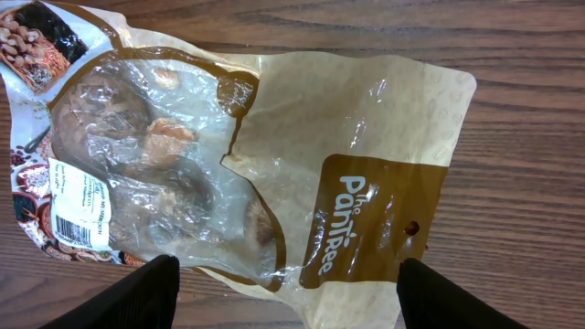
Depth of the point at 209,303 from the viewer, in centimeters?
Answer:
19 centimeters
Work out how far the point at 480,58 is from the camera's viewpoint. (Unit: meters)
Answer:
0.13 meters
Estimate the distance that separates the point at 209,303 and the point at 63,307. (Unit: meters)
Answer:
0.11 meters
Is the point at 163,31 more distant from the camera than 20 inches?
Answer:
No
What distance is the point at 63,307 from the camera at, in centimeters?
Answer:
21 centimeters
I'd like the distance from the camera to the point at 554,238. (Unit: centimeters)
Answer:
15 centimeters
